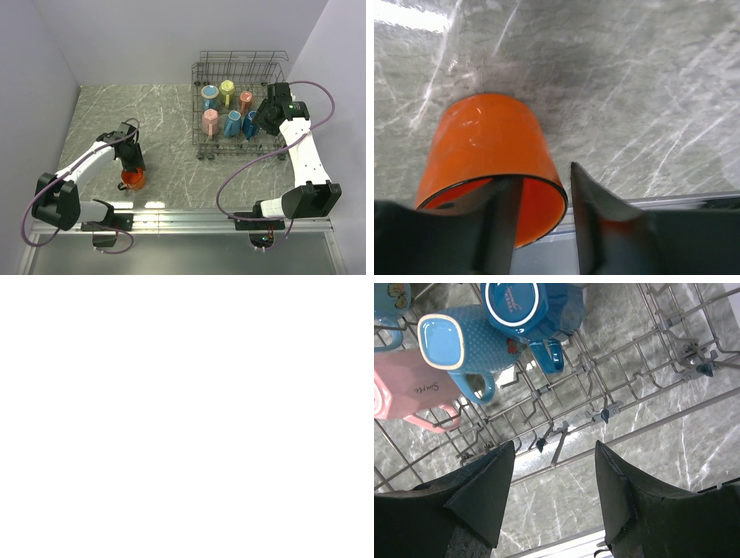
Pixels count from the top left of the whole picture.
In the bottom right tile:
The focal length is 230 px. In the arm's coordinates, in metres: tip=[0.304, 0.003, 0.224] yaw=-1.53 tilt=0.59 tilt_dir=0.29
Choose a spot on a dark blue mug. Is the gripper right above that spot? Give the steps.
Dark blue mug: at (514, 302)
Where the gripper would land: (582, 390)
Offset right in the picture ≈ -0.044 m
Offset up in the picture ≈ 0.099 m
Picture right, in the arm's axes = (cos(yaw), sin(yaw)) = (cos(-1.53), sin(-1.53)) = (0.041, -0.999)
Picture up, in the arm's axes = (-sin(yaw), cos(yaw)) = (0.999, 0.041)
Move = offset right × picture right + offset up × picture up = -0.044 × (0.041, -0.999) + 0.099 × (0.999, 0.041) = (0.097, 0.048) m
Goal = tip + move = (0.304, 0.003) + (0.097, 0.048) = (0.401, 0.051) m
Length of the move = √(0.097² + 0.048²) = 0.108 m
Lined up (within 0.02 m)? 0.108 ≥ 0.02, so no
